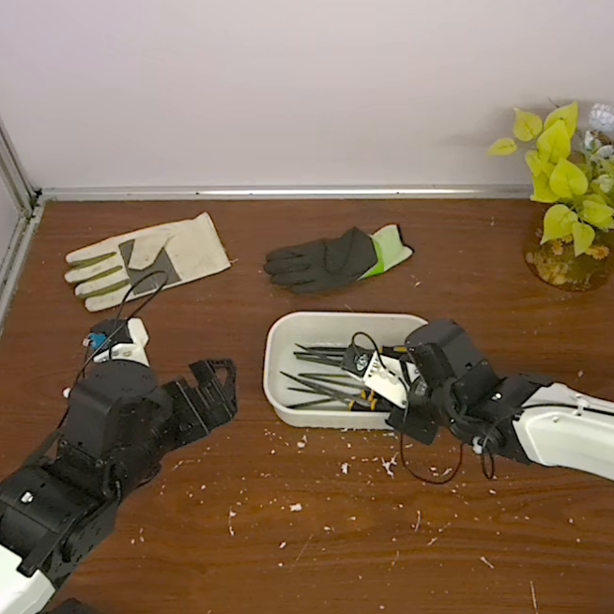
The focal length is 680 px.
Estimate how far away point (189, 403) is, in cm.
66.2
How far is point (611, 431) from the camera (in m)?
0.56
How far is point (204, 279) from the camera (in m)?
1.12
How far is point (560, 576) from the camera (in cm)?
83.1
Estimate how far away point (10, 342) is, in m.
1.06
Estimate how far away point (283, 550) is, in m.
0.85
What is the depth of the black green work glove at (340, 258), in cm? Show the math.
Actual size ≈ 24.4 cm
Opposite edges: (272, 275), (408, 242)
Size in pixels = √((408 − 272)² + (275 − 242)²) = 140 px
Distance = focal length × actual size ÷ size in pixels = 680 × 24.4 ÷ 140 = 118.5 cm
